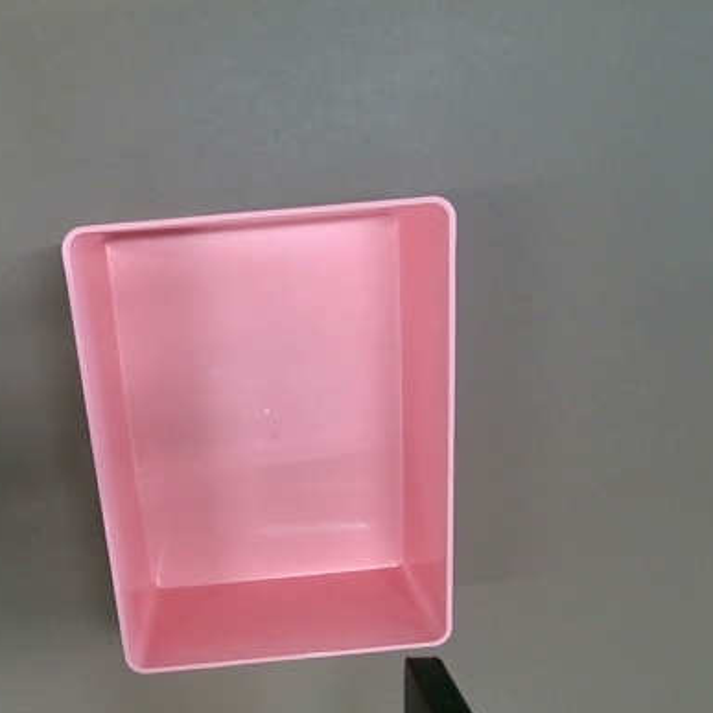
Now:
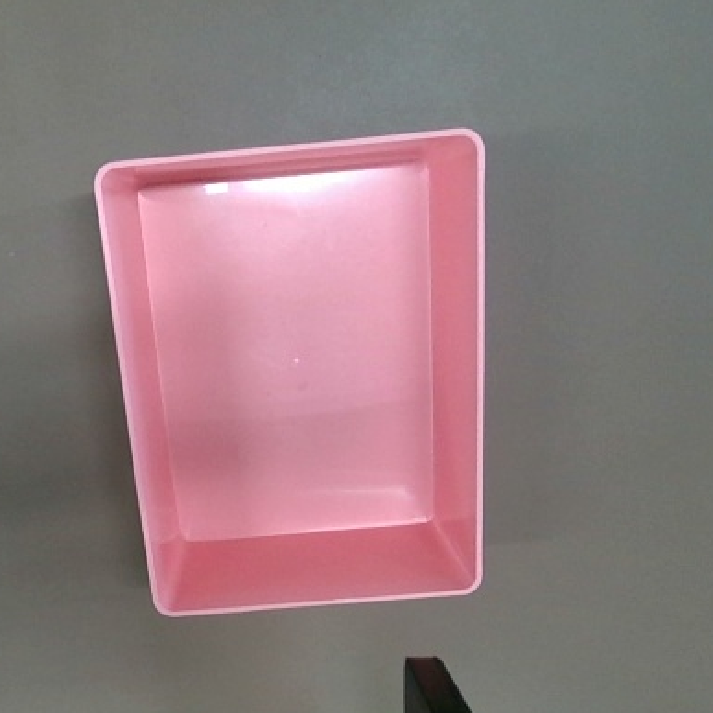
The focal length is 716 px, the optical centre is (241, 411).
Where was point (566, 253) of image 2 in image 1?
[533, 305]
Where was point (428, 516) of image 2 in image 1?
[398, 561]
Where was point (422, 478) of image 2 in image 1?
[392, 523]
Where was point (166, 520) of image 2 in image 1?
[137, 573]
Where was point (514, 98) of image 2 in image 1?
[484, 154]
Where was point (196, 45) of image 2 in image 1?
[164, 97]
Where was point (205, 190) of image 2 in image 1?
[175, 245]
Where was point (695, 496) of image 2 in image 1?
[656, 537]
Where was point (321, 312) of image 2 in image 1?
[292, 363]
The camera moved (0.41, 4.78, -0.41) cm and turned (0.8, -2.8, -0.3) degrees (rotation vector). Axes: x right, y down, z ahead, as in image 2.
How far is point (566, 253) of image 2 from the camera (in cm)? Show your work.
In image 1: (533, 305)
Lens distortion: small
Corrected for the turn = (533, 305) rotated by (-0.8, 2.8, 0.3) degrees = (575, 315)
Disparity in y = 315 − 253 = 62 px
Pixels from centre = 315 − 411 = -96 px
Depth = (focal length × move down − pixels from centre × move ahead) ÷ disparity = (716 × 4.78 − (-96) × (-0.41)) ÷ 62 = (3422.48 − 39.36) ÷ 62 = 3383.12 ÷ 62 = 54.6 cm
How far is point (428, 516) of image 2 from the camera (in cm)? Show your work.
In image 1: (398, 561)
Lens distortion: small
Corrected for the turn = (398, 561) rotated by (-0.8, 2.8, 0.3) degrees = (435, 574)
Disparity in y = 574 − 516 = 58 px
Pixels from centre = 574 − 411 = 163 px
Depth = (focal length × move down − pixels from centre × move ahead) ÷ disparity = (716 × 4.78 − 163 × (-0.41)) ÷ 58 = (3422.48 − (-66.83)) ÷ 58 = 3489.31 ÷ 58 = 60.2 cm
